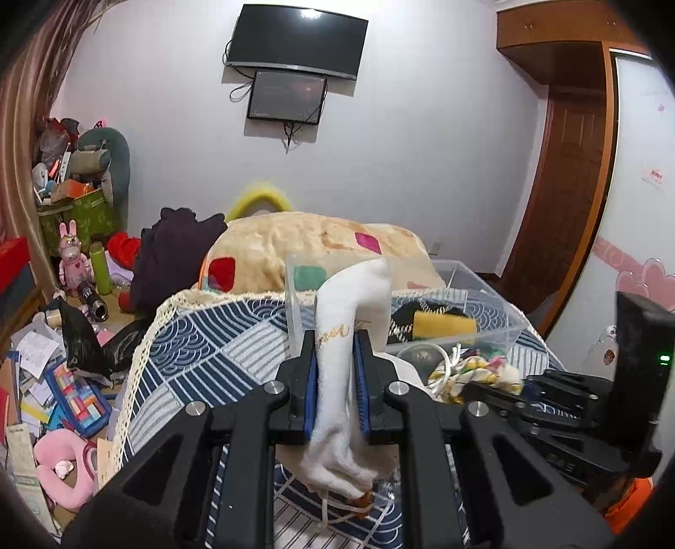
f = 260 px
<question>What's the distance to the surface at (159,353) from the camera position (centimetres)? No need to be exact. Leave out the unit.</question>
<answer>23</answer>
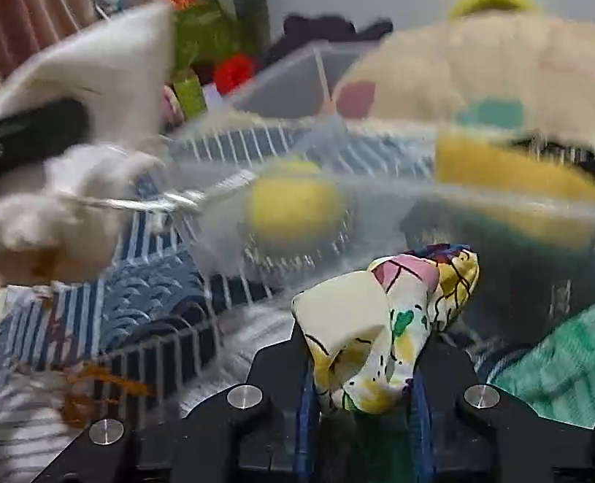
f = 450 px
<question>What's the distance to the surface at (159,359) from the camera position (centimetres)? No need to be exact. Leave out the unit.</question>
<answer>21</answer>
